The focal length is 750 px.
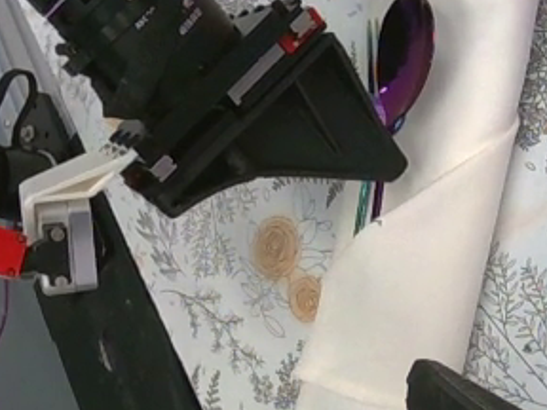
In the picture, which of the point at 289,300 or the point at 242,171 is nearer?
the point at 242,171

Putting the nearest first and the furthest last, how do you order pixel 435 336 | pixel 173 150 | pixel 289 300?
pixel 173 150, pixel 435 336, pixel 289 300

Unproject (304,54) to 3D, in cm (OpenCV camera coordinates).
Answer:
(1.2, -6.0, 30.8)

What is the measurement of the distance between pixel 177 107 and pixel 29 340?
1.450 feet

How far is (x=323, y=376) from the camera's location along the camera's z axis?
38.2 cm

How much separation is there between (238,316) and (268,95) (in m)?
0.21

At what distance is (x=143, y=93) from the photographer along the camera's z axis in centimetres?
29.4

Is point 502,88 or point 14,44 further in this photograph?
point 14,44

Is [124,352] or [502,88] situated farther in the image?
[124,352]

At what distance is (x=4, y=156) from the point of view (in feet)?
1.94

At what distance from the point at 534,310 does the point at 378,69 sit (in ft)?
0.45

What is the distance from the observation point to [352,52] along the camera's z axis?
1.468 feet

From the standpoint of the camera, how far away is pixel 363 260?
1.238 feet

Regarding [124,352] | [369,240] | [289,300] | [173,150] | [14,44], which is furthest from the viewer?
[14,44]

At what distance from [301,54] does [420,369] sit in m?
0.19

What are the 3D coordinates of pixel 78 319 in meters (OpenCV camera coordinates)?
(-0.162, 0.095, 0.602)

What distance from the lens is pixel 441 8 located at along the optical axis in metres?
0.37

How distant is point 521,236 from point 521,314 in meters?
0.04

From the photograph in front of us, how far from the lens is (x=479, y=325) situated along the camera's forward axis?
36.8 cm

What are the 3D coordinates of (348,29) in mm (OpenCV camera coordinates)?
(42, -101, 451)

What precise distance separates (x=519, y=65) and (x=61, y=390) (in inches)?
17.42

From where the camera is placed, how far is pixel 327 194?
443 millimetres

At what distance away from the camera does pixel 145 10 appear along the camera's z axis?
28.5 centimetres
